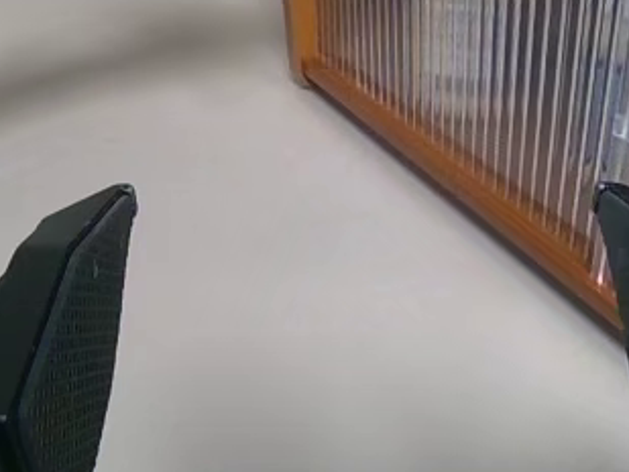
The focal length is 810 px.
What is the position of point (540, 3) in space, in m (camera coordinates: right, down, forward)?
(0.074, -0.077, 0.260)

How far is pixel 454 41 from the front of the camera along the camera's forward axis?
31.6cm

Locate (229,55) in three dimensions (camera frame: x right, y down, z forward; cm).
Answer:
(-5.2, -11.0, 48.4)

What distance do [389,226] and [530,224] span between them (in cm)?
6.9

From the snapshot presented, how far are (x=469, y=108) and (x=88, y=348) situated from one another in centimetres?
26.2

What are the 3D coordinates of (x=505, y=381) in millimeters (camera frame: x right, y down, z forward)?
(68, 51, 292)

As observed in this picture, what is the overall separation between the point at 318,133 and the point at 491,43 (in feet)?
0.463

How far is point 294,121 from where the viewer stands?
0.428 metres

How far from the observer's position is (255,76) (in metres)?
0.466

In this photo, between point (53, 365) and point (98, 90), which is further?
point (98, 90)

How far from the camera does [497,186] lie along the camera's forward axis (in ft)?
1.070

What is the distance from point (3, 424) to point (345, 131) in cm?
35.9

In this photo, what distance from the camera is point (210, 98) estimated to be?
0.450 metres

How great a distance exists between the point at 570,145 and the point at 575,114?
13 mm

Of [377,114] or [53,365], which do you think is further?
[377,114]

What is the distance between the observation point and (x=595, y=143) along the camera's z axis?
0.261m

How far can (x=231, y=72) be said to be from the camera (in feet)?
1.549

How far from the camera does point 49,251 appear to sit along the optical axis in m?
0.085

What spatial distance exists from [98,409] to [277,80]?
1.265 feet

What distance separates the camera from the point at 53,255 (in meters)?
0.085
